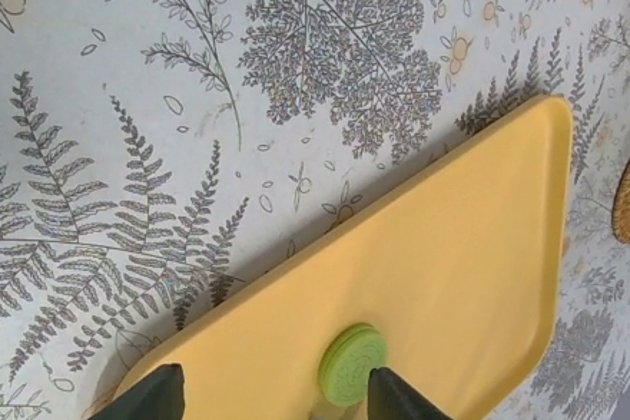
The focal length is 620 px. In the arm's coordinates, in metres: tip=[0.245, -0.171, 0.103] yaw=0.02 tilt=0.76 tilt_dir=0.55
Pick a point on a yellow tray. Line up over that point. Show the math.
Yellow tray: at (435, 268)
Going straight down, the gripper lands at: (103, 244)
Gap right in the image ≈ 0.186 m
Gap up in the image ≈ -0.066 m
Image right, in the arm's axes = (cos(yaw), sin(yaw)) = (cos(0.02), sin(0.02)) = (1.000, 0.020)
Image up, in the arm's axes = (-sin(yaw), cos(yaw)) = (-0.020, 1.000)
Move = gap right * image right + gap up * image up = 0.186 * (1.000, 0.020) + (-0.066) * (-0.020, 1.000) = (0.187, -0.062) m
New position = tip + move = (0.245, -0.171) + (0.187, -0.062) = (0.432, -0.233) m
Length of the move = sqrt(0.187^2 + (-0.062)^2) = 0.197 m
Lined up before moving (within 0.02 m)? 0.197 >= 0.02, so no
